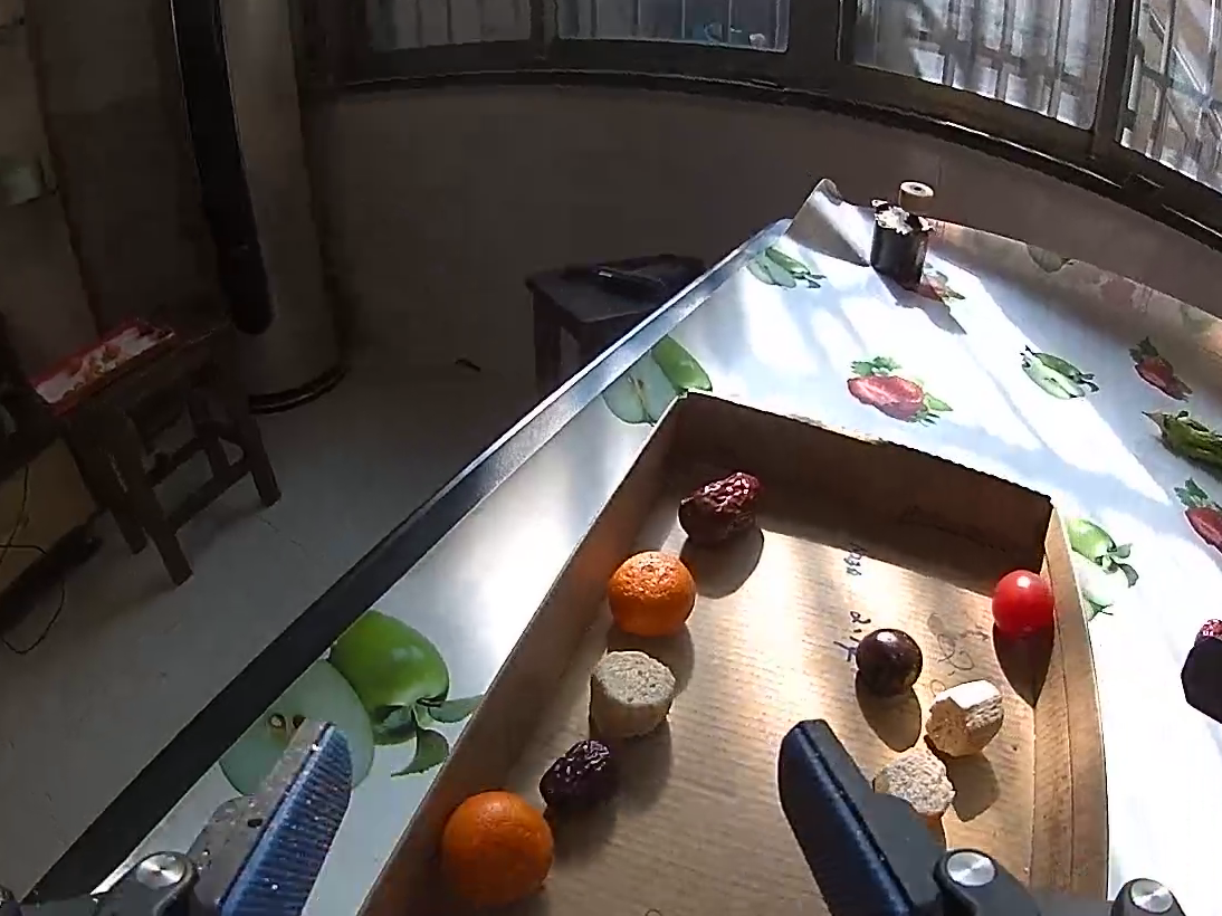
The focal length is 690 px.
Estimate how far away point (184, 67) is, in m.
1.16
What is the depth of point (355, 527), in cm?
145.8
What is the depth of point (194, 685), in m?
1.14
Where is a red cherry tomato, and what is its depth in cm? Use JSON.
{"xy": [1023, 603], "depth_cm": 24.6}
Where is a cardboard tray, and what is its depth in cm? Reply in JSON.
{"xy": [1090, 799], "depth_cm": 17.1}
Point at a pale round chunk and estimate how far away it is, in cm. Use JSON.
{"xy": [632, 693], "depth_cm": 22.5}
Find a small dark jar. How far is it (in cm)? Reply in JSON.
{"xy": [900, 240], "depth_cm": 55.2}
